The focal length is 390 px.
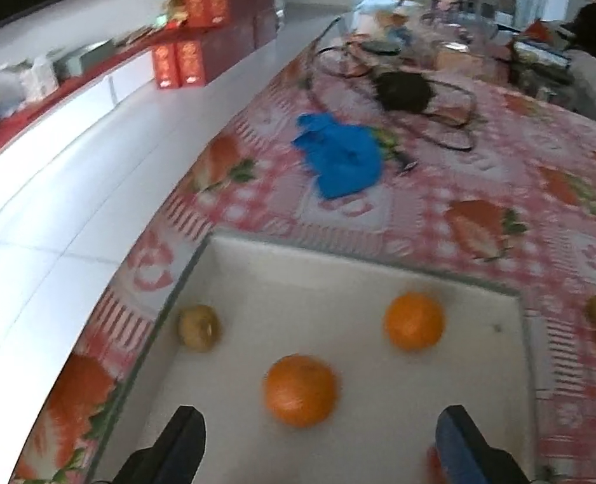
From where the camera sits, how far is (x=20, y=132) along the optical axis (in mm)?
1205

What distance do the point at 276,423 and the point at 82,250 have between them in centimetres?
112.2

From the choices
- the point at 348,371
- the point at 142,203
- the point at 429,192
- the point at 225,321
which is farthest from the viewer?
the point at 142,203

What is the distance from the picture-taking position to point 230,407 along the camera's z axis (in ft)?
0.647

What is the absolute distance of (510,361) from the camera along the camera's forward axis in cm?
20.3

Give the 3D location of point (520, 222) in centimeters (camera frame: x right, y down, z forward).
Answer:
(20.7, -2.6, 32.4)

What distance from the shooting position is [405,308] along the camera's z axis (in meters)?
0.213

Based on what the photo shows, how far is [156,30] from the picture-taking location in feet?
6.949

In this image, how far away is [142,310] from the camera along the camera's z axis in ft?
0.780

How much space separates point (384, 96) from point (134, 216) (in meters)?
0.980

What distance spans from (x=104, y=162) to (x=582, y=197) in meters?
1.599

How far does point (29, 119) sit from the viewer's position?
1252 mm

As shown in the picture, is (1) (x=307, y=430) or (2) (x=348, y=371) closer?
(1) (x=307, y=430)

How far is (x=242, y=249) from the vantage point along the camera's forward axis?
0.256 m

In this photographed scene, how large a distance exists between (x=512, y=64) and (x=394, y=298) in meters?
1.025

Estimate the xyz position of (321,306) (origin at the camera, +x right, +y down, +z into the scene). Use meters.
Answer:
(0.015, 0.041, 0.249)

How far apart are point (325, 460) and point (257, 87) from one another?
6.847 ft

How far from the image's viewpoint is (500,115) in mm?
512

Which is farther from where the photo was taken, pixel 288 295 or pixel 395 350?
pixel 288 295

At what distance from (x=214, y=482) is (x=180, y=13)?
2.682 m

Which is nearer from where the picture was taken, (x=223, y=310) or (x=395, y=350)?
(x=395, y=350)

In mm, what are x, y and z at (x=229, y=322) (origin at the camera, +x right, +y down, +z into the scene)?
(-44, 50, 240)

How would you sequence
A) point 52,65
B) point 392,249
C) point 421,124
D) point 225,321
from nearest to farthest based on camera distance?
point 225,321, point 392,249, point 421,124, point 52,65
